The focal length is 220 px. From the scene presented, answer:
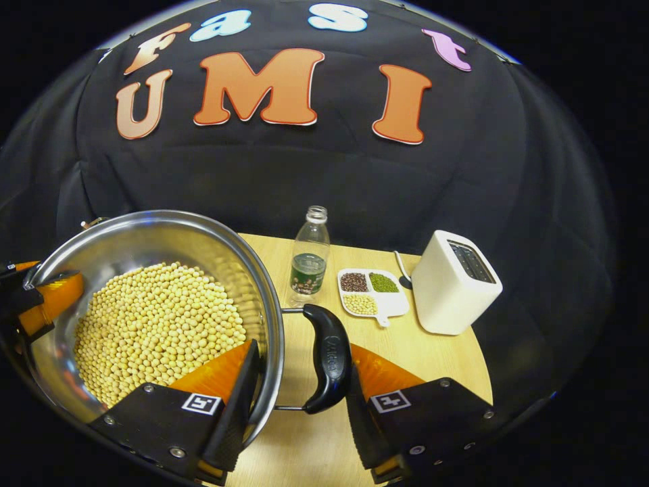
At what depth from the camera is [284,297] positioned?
0.451 metres

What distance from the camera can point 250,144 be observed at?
554mm

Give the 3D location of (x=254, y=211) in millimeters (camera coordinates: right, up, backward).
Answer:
(-235, 126, -700)

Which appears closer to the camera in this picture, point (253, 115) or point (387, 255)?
point (253, 115)

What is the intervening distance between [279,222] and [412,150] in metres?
0.514

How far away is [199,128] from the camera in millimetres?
498

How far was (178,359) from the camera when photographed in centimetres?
13.3

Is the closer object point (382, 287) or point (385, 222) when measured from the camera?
point (382, 287)

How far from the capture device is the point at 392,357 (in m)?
0.335

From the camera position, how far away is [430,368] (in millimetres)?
313

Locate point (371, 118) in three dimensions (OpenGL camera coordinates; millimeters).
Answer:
(147, 396, -504)

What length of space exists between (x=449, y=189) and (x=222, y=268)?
72.9cm

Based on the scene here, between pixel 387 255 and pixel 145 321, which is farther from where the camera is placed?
pixel 387 255

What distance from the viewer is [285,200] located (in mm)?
677

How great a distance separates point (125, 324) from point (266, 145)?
0.601 metres

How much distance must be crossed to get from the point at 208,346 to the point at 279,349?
98 millimetres

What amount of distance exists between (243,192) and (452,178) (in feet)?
2.303

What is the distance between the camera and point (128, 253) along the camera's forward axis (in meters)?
0.191

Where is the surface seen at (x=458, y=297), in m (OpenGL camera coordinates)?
(0.252, -0.109, -0.332)

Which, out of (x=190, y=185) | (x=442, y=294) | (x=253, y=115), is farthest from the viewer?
(x=190, y=185)

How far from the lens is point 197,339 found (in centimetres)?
15.7

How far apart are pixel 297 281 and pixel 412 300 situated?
298mm

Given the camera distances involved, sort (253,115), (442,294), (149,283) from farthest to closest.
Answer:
(253,115), (442,294), (149,283)
